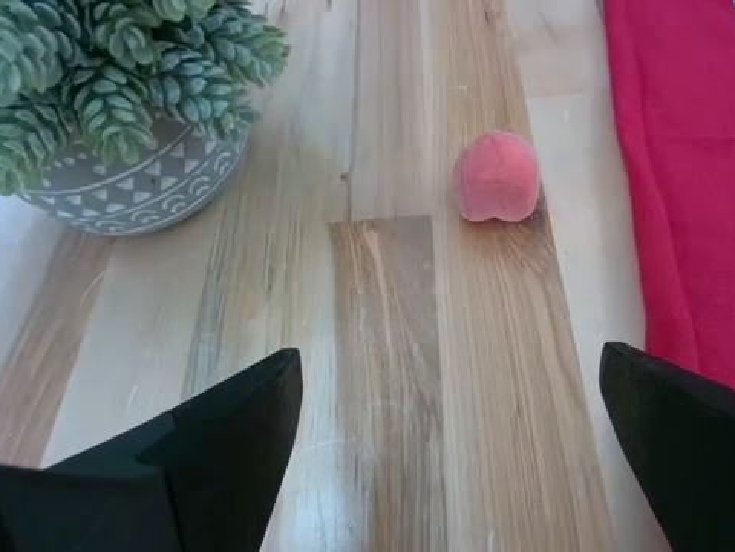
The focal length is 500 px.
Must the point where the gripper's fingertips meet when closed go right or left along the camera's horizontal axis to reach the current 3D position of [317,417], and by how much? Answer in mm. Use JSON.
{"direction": "left", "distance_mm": 33}

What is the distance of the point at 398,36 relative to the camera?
25.1cm

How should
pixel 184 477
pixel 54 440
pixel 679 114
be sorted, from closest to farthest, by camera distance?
pixel 184 477 < pixel 54 440 < pixel 679 114

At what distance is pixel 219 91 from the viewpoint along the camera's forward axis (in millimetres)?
144

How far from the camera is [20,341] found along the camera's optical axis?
19.3 centimetres

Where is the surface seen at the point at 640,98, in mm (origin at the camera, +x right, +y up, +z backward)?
(114, 74, -198)

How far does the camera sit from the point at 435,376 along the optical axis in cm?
15.7

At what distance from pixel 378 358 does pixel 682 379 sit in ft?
0.320

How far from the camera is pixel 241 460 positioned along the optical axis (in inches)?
3.07

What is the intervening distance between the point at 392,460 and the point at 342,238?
0.277 ft

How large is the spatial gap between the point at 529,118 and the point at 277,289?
0.126 meters

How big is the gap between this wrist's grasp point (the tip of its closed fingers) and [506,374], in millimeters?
53

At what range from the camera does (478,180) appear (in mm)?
171

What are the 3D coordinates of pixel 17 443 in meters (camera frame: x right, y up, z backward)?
(-0.116, -0.056, -0.171)

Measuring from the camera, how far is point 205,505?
0.068 metres

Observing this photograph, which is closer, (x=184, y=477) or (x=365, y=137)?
(x=184, y=477)

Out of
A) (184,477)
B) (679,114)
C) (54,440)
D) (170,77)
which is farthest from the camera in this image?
(679,114)

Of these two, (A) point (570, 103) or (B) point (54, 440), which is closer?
(B) point (54, 440)

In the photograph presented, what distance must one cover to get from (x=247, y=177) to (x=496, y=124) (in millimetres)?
109

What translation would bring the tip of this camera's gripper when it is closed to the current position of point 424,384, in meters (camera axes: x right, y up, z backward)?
(0.000, -0.014, -0.048)

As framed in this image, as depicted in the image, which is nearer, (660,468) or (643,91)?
(660,468)

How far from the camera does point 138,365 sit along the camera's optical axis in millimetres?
179

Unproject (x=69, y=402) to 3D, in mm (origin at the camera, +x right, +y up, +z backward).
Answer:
(-102, -43, -176)

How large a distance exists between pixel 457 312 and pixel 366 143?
9.0 cm

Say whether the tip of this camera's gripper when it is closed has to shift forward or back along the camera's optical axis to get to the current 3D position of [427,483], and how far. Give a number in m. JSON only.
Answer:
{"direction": "forward", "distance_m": 0.033}

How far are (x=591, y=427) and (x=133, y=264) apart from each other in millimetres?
177

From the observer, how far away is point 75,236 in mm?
216
